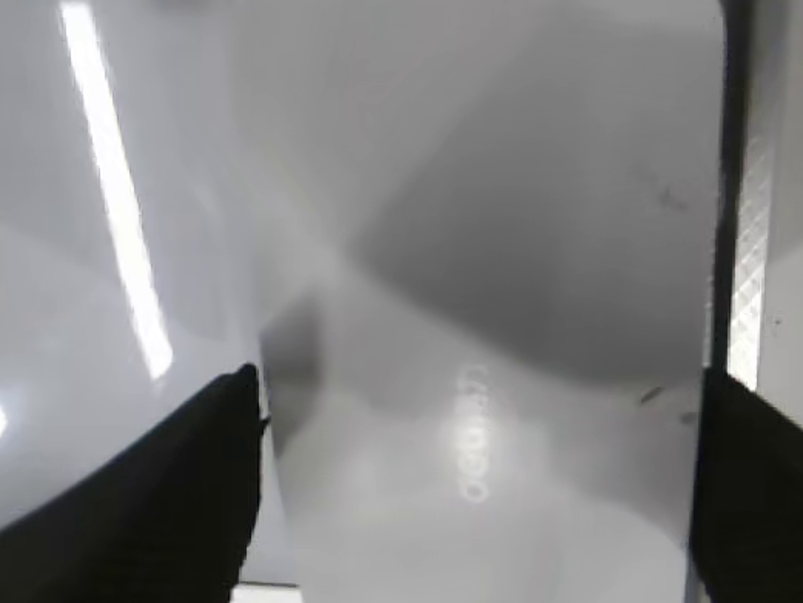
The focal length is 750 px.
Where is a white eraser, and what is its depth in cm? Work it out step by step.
Location: (484, 273)
Endpoints: (259, 288), (711, 288)
Size in pixels = 711 - 259 = 452 px
Physical size ≈ 5.9 cm
Distance from the camera = focal length · physical size / size in pixels = 750 · 5.9 / 452 = 9.8 cm
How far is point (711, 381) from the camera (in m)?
0.11
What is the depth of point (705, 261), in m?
0.09
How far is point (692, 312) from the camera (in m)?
0.10
